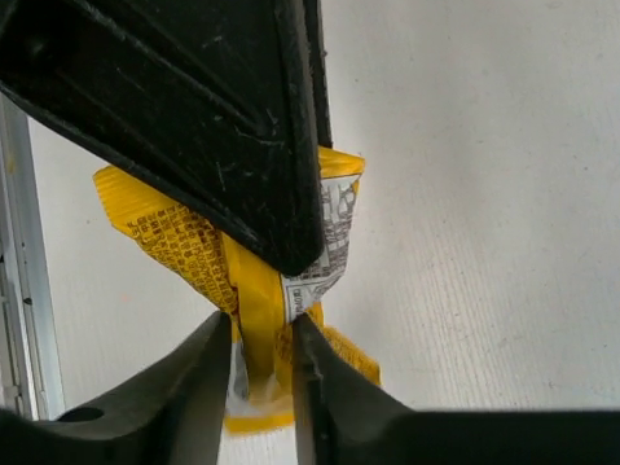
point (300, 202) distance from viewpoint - 114 mm
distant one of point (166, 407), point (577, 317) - Point (577, 317)
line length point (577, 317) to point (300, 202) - 229 mm
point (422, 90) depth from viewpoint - 313 mm
